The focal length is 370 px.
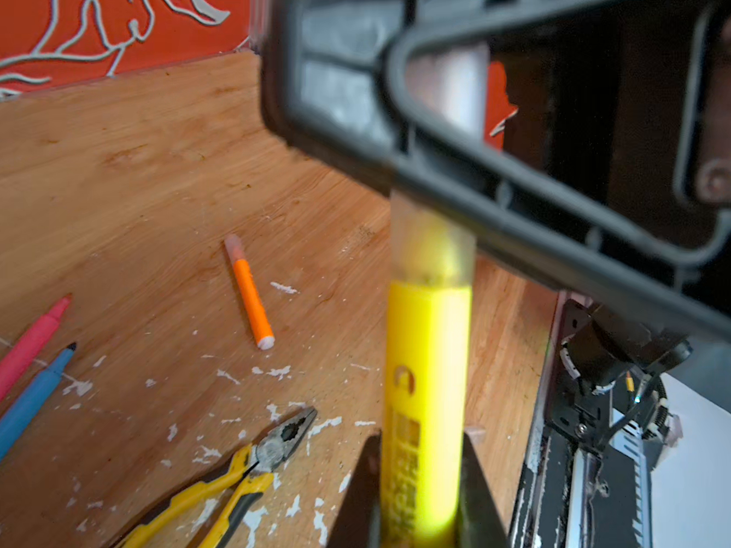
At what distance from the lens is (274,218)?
18.67 inches

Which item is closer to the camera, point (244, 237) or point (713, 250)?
point (713, 250)

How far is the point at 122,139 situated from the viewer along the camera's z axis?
0.49m

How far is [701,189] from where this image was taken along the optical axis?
0.177 ft

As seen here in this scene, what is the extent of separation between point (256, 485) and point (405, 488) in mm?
257

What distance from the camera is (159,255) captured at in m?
0.41

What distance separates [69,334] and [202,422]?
13.3 cm

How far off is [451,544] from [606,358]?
39.4cm

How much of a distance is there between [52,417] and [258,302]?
16.0 cm

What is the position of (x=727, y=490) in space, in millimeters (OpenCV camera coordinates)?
(405, 227, 384)

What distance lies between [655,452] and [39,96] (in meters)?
0.85

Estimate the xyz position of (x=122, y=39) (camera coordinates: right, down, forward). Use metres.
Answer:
(-0.366, -0.336, 0.582)

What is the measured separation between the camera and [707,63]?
52 millimetres

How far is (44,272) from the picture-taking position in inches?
14.41

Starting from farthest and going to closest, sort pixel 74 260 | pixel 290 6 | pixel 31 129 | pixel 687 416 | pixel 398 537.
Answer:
pixel 31 129
pixel 687 416
pixel 74 260
pixel 398 537
pixel 290 6

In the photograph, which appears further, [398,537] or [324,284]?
[324,284]

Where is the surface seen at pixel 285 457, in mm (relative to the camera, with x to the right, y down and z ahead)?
(-59, 130, 303)

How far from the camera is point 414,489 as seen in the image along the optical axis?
0.07m

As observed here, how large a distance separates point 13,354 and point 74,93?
1.232ft

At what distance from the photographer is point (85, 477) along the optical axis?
11.24 inches

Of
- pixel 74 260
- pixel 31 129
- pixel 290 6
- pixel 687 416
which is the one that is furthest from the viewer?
pixel 31 129

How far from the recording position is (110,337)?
13.55 inches
